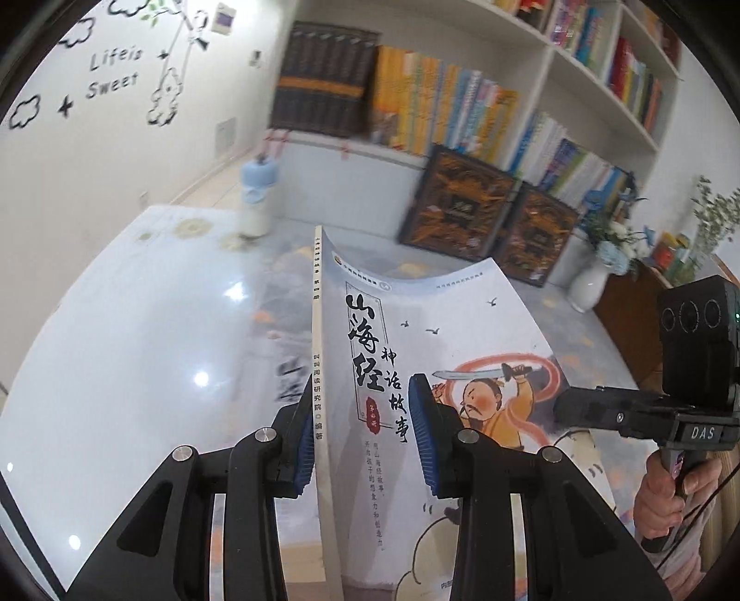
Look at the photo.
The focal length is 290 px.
[request] In this picture, how far from the camera is the point at (x=552, y=225)?
[reply] 21.9 inches
[request] Find an upright book. Give the pixel, then the depth in inches.
[reply] (x=416, y=352), 6.1 inches
[request] Along the viewing direction, how far away is the point at (x=187, y=242)?
[reply] 17.1 inches
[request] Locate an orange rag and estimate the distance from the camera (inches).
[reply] orange rag not visible
